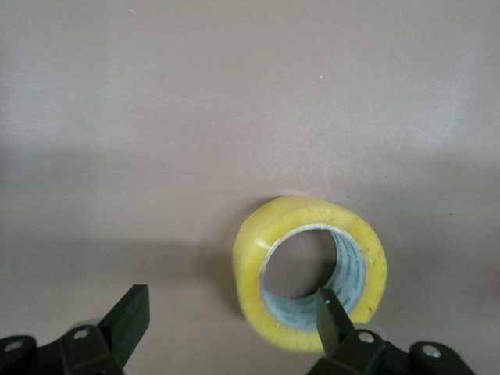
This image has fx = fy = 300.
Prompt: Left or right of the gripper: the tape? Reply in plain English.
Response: Should be right.

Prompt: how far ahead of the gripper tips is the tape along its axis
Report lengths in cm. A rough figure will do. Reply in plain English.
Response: Estimated 4 cm.

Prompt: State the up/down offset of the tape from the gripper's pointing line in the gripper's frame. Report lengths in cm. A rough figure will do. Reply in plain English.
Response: That's 3 cm down, gripper frame.

